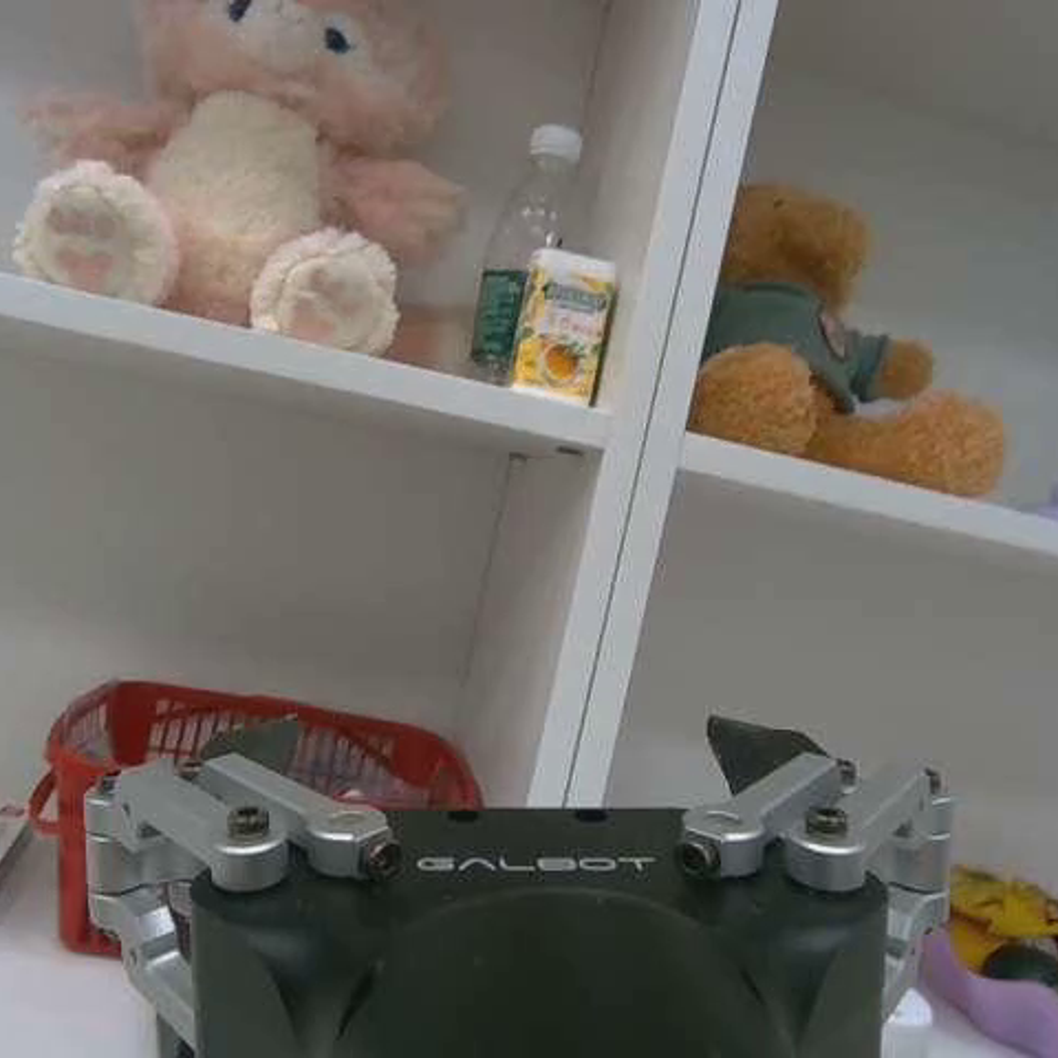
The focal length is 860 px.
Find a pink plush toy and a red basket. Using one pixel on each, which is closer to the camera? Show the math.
Pink plush toy: pixel (256, 199), depth ≈ 47.9 cm
Red basket: pixel (124, 726), depth ≈ 59.2 cm
Depths: 47.9 < 59.2
Closer: pink plush toy
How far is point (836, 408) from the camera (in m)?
0.571
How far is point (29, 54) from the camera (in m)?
0.586
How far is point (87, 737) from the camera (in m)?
0.537
